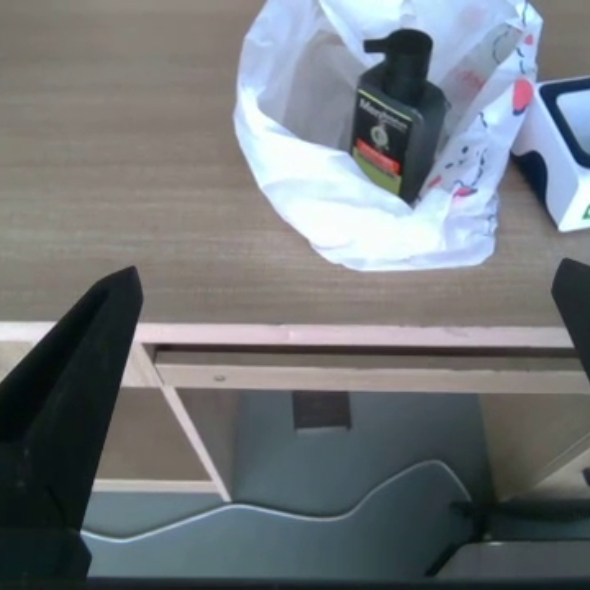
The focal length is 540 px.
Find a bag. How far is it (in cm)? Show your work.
Location: (312, 213)
Edge pixels: (236, 136), (517, 136)
Span in the image = 517 - 236 = 281 px
Physical span ~ 21.2 cm
Depth = focal length * physical span / span in the image = 540 * 21.2 / 281 = 40.7 cm
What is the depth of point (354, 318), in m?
0.383
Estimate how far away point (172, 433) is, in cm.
94.2
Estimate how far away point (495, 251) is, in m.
0.418
